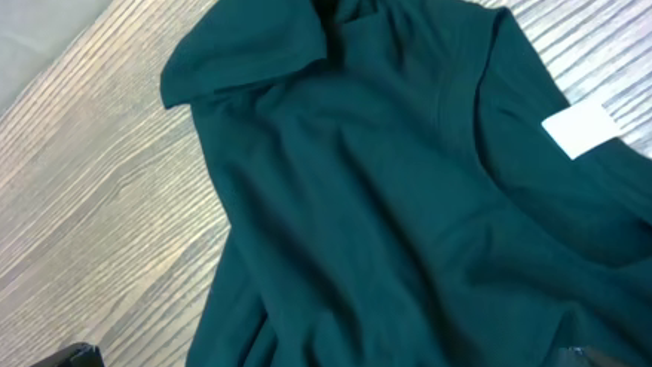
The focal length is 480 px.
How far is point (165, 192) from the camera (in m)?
0.403
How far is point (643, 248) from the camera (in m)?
0.266
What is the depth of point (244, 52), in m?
0.354
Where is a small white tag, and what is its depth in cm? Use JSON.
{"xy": [579, 130], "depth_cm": 28.7}
